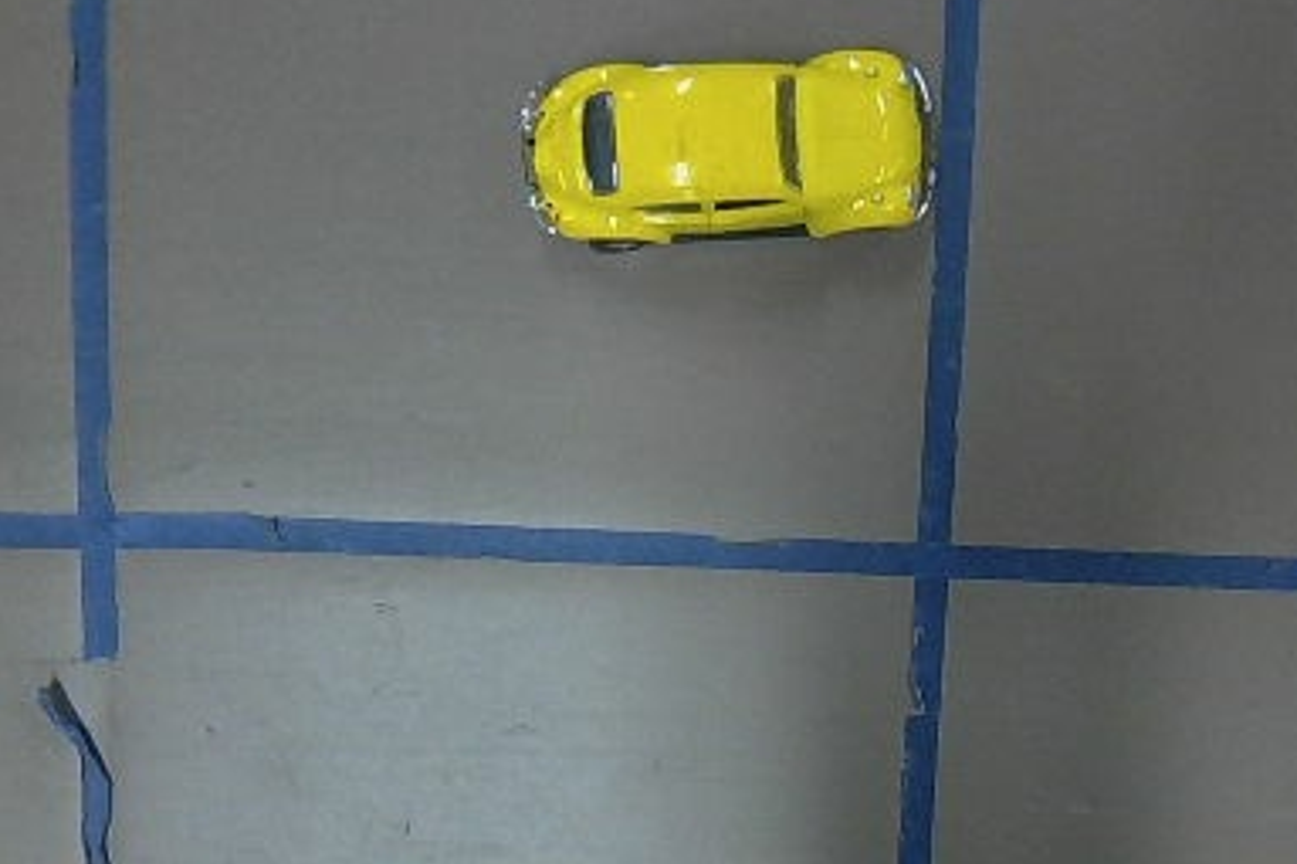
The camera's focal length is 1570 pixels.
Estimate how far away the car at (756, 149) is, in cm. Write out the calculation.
Physical size ≈ 11.1 cm
Endpoints: (523, 160), (932, 141)
Size in pixels = √((932 − 523)² + (160 − 141)²) = 409 px
Distance = focal length × physical size / size in pixels = 1570 × 11.1 / 409 = 42.6 cm
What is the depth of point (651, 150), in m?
0.414
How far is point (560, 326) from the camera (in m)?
0.449
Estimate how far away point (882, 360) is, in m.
0.455
